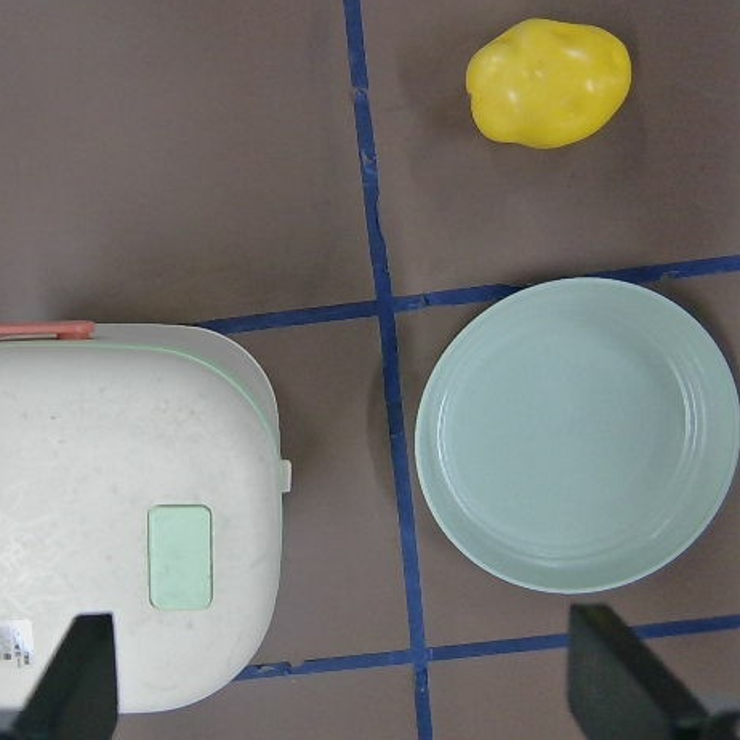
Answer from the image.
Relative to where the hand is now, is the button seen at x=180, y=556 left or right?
left

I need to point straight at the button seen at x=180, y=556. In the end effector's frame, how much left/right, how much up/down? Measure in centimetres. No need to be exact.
left: 5cm, down: 4cm

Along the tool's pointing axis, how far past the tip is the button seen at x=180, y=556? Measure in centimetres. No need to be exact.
14cm

